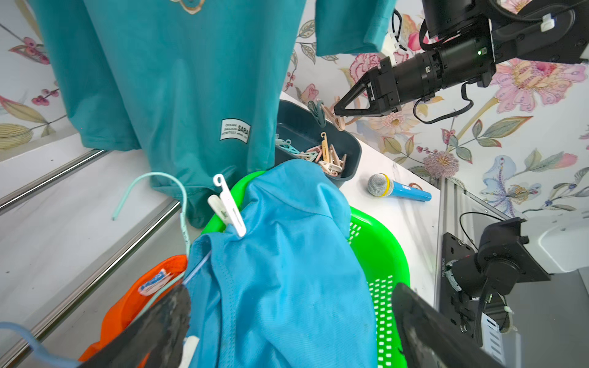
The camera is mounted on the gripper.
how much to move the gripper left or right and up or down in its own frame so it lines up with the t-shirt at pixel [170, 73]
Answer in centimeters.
To center the t-shirt at pixel [170, 73] on the tool axis, the gripper moves 15.3 cm left and 8.2 cm up.
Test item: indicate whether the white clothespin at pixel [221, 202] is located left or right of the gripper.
I'd say left.
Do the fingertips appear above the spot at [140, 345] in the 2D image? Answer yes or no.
Yes.
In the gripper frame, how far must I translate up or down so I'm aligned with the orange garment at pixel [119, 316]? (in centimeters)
The gripper's vertical error to the orange garment at pixel [119, 316], expressed in its own frame, is 7.1 cm down.
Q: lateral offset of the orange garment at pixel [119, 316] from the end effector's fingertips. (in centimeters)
Looks like 13.2 cm left.
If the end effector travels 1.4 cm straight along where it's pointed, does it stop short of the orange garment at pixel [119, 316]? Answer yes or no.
yes
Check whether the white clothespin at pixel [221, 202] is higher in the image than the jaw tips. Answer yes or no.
Yes.
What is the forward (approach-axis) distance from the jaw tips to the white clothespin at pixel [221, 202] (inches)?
The white clothespin at pixel [221, 202] is 6.1 in ahead.
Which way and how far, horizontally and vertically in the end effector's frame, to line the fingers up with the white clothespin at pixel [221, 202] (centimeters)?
The in-plane displacement from the gripper axis to the white clothespin at pixel [221, 202] amounts to 8.7 cm left and 5.2 cm down.
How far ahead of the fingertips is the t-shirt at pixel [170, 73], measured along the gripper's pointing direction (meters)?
The t-shirt at pixel [170, 73] is 0.227 m ahead.
